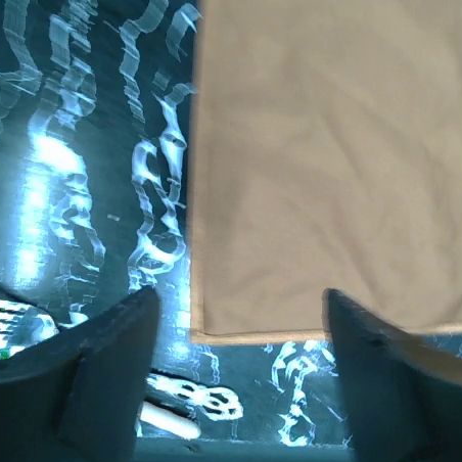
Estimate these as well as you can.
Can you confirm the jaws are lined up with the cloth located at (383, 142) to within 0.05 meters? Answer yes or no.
No

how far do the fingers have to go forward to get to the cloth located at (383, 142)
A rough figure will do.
Along the gripper's pointing direction, the cloth located at (383, 142) lies ahead of the fingertips by 6 inches.

